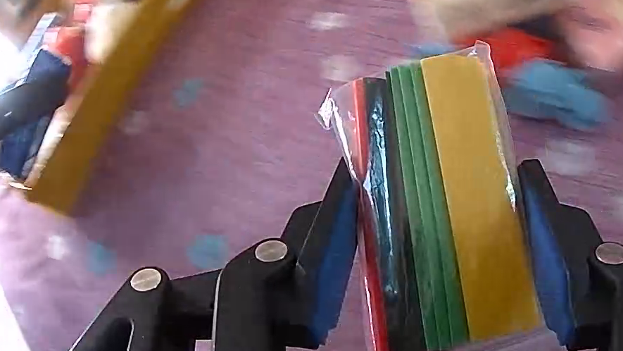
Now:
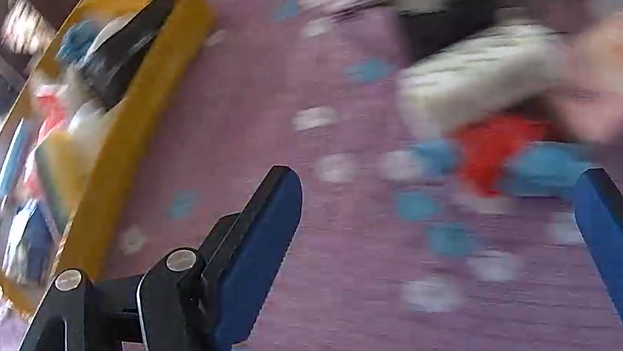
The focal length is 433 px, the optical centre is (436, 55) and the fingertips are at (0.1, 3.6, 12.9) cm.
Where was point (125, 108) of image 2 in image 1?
[151, 1]
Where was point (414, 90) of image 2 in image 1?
out of view
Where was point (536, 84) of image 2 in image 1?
[547, 2]
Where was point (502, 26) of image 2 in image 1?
out of view
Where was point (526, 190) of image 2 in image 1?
[522, 106]
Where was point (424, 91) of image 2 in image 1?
out of view
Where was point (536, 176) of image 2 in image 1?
[534, 91]
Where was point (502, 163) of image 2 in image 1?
[501, 73]
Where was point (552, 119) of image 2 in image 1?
[559, 40]
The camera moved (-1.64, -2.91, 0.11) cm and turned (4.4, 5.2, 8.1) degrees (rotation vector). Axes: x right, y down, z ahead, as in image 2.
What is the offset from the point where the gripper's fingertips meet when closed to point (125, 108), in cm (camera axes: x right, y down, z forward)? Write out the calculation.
In image 1: (151, 1)
Lens distortion: too large to triangulate
Depth by eye ≈ 25.1 cm
Right of the camera ≈ -22.4 cm
Down from the camera ≈ 3.8 cm
Offset = (right, down, depth) - fingertips = (-22.4, 3.8, 25.1) - (0.1, 3.6, 12.9) = (-22.5, 0.2, 12.2) cm
Is that point where the fingertips would close? no
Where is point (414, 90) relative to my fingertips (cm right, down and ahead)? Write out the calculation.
In image 1: out of view, so can't triangulate
Depth by eye ≈ 20.2 cm
Right of the camera = (x - centre x) · depth / focal length = (414 - 436) · 20.2 / 433 = -1.0 cm
Down from the camera = (y - centre y) · depth / focal length = (90 - 55) · 20.2 / 433 = 1.6 cm
Offset = (right, down, depth) - fingertips = (-1.0, 1.6, 20.2) - (0.1, 3.6, 12.9) = (-1.1, -2.0, 7.3) cm
Is that point where the fingertips would close? no
